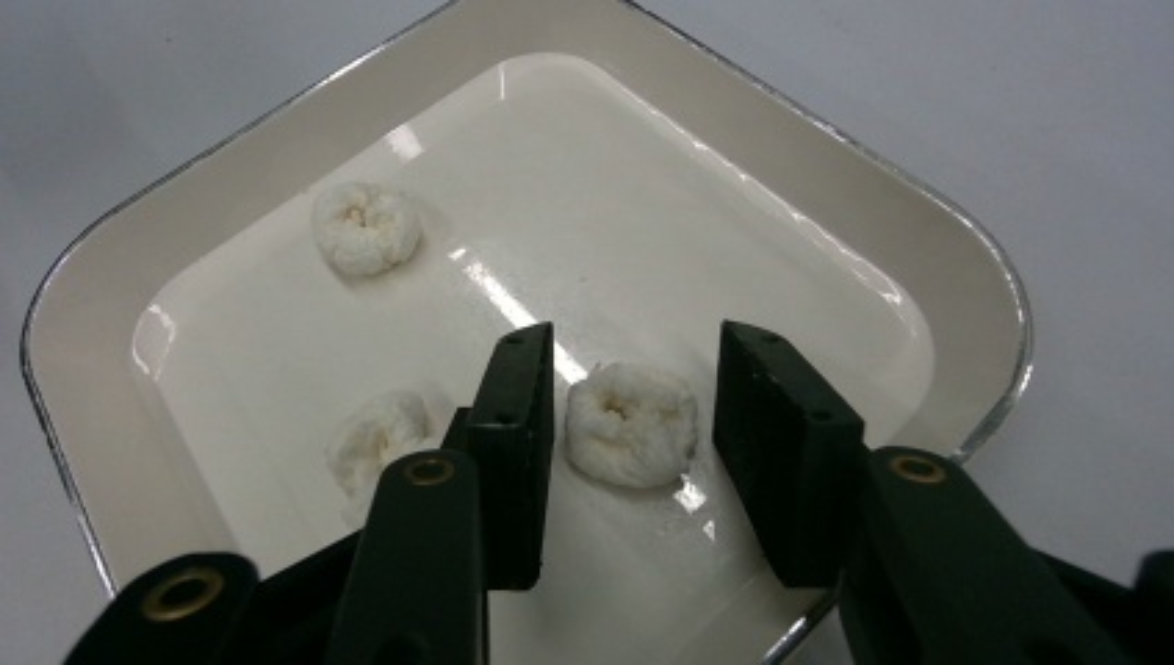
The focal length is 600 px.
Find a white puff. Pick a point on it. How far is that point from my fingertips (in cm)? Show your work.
Where the fingertips would meet: at (633, 367), depth: about 11.2 cm
White puff: at (629, 405), depth: about 10.6 cm
Ahead = object depth - fingertip depth = 10.6 - 11.2 = -0.6 cm
Right of the fingertips: about -0.1 cm
Down from the fingertips: about 0.6 cm
Straight-line distance = sqrt(ahead^2 + right^2 + down^2) = sqrt((-0.6)^2 + (-0.1)^2 + 0.6^2) = 0.9 cm
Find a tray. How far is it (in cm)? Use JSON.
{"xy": [649, 206], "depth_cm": 13.7}
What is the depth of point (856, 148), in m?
0.116
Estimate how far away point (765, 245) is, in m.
0.128
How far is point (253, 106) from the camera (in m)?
0.171
